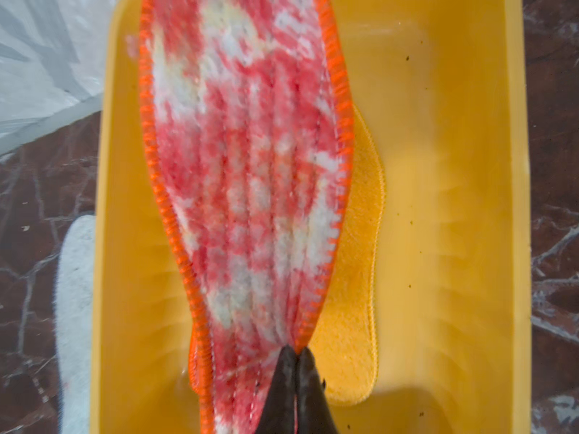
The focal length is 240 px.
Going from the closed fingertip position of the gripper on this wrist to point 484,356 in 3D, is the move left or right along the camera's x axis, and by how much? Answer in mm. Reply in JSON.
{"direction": "right", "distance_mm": 107}

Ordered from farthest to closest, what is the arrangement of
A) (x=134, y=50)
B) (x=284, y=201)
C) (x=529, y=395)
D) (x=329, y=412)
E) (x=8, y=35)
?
1. (x=8, y=35)
2. (x=134, y=50)
3. (x=529, y=395)
4. (x=284, y=201)
5. (x=329, y=412)

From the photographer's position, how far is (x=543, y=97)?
0.592 feet

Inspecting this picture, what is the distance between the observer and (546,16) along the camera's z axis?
183mm

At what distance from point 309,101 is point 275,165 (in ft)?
0.073

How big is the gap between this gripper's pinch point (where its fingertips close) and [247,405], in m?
0.026

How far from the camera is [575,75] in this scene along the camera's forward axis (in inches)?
6.98

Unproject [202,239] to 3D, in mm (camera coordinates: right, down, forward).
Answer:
(-32, 8, 90)

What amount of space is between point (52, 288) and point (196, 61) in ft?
1.031

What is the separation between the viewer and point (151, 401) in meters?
0.194

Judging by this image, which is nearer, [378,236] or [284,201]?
[284,201]

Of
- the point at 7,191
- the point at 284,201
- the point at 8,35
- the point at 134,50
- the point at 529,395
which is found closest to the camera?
the point at 284,201

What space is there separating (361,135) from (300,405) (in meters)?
0.173

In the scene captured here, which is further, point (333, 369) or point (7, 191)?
point (7, 191)

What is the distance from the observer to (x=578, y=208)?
173mm

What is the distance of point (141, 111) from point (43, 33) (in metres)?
0.237

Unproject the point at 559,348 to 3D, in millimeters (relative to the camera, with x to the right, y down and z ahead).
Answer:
(193, 87, 171)

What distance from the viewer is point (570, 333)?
170 mm

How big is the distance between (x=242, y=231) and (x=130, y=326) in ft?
0.503

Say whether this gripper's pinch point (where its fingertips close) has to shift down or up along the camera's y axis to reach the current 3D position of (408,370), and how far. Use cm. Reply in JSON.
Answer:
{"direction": "down", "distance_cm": 5.6}

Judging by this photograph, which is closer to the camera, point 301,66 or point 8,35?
point 301,66

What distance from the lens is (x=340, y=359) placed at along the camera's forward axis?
0.183m

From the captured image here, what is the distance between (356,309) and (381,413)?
78mm

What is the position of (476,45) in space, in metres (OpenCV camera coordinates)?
(0.111, -0.096, 0.144)

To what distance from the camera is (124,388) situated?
17.5cm

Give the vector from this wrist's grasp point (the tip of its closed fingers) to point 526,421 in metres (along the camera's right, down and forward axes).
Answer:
(0.110, 0.039, 0.018)

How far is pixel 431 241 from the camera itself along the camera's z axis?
0.590 feet
